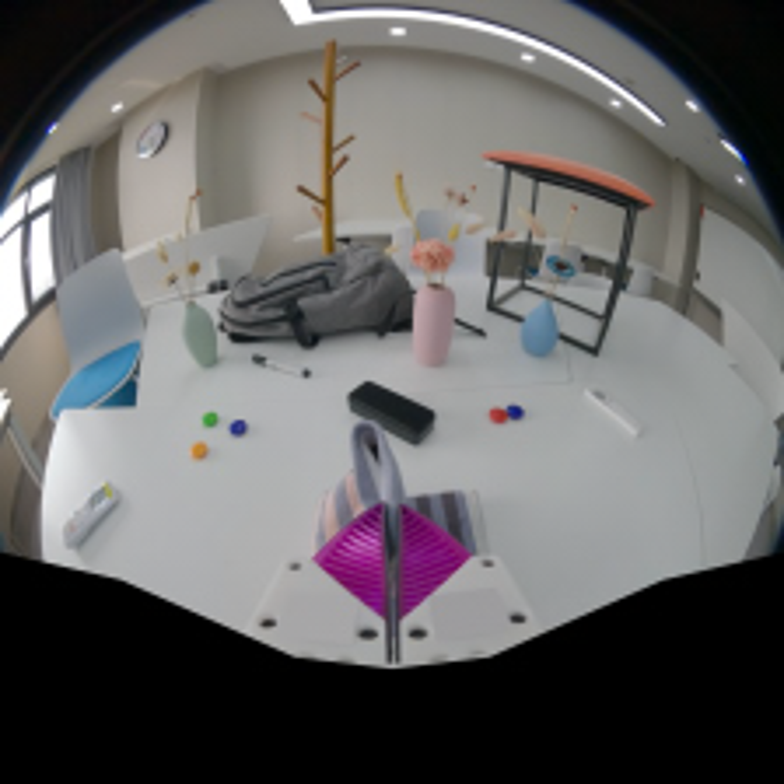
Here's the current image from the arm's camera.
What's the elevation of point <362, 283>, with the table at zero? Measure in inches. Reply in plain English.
It's 4.6 inches up.
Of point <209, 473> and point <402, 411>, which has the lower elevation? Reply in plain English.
It's point <209, 473>.
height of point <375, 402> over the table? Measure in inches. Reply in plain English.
It's 1.3 inches up.
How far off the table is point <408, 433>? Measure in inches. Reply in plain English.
It's 0.9 inches up.
